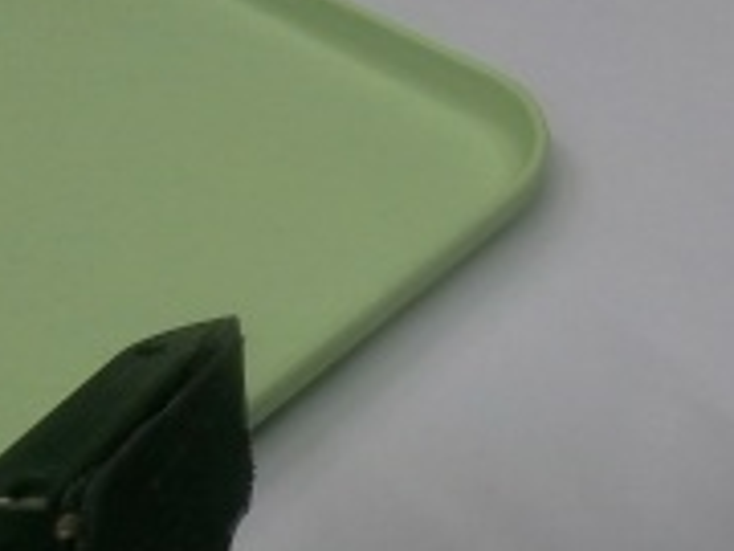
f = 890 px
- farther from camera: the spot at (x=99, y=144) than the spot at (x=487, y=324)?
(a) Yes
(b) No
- (a) Yes
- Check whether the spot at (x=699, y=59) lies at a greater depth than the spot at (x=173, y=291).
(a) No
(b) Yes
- (b) Yes
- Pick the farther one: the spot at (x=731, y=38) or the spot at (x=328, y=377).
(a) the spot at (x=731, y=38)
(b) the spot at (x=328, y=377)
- (a) the spot at (x=731, y=38)
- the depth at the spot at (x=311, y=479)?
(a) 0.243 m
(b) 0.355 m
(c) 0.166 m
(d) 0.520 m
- (c) 0.166 m
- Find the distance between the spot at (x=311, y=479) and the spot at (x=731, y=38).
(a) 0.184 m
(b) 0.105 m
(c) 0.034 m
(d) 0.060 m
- (a) 0.184 m
